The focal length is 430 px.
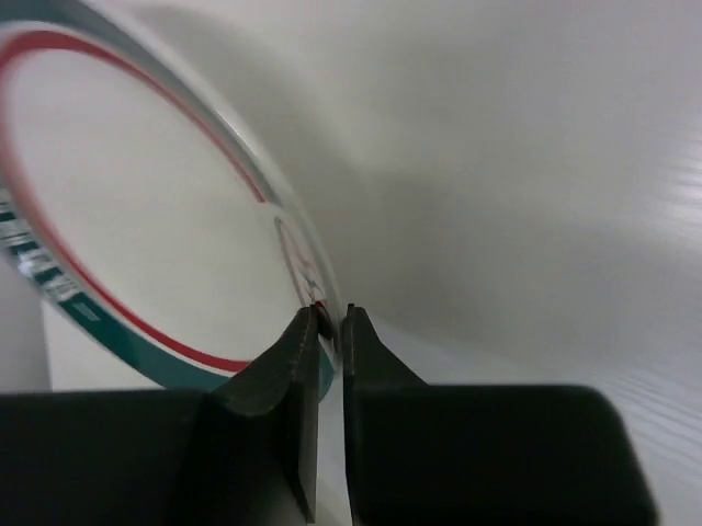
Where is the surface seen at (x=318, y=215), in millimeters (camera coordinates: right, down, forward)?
(-13, -18, 157)

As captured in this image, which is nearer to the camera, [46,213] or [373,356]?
[373,356]

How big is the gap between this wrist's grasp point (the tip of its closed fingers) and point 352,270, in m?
0.018

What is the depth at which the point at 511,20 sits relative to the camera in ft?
0.361

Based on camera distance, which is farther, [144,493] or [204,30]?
[204,30]

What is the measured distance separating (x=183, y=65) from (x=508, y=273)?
0.147 metres

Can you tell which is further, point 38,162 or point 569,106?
point 38,162

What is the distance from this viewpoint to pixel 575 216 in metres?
0.117

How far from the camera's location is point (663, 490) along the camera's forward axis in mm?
124

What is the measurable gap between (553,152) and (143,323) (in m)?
0.199

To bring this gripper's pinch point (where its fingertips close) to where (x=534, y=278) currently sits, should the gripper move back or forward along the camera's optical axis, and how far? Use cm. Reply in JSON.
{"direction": "back", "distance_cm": 2.3}

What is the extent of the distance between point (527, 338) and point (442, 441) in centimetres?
11.2

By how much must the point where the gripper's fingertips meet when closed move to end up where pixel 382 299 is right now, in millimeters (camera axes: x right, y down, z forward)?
(16, -6, 2)

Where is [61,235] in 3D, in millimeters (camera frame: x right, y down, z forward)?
(-142, -14, 206)

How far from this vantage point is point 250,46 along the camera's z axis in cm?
15.4

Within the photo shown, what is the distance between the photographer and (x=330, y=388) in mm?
164

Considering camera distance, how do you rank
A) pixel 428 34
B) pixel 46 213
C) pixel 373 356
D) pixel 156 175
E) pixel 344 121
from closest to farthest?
pixel 373 356 → pixel 428 34 → pixel 344 121 → pixel 156 175 → pixel 46 213

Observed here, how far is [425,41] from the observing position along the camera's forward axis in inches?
4.80

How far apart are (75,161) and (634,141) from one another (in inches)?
8.17

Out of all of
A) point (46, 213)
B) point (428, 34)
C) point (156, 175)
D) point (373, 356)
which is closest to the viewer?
point (373, 356)

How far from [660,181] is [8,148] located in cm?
24.2

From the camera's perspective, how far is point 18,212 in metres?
0.198

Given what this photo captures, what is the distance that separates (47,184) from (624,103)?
0.737ft

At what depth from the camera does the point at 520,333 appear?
0.435 ft

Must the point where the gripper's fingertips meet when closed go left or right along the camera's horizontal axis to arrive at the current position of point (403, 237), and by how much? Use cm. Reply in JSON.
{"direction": "right", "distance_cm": 2.2}

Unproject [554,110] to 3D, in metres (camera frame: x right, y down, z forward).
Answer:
(0.052, -0.040, 0.112)

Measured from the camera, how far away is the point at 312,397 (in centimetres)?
9.5
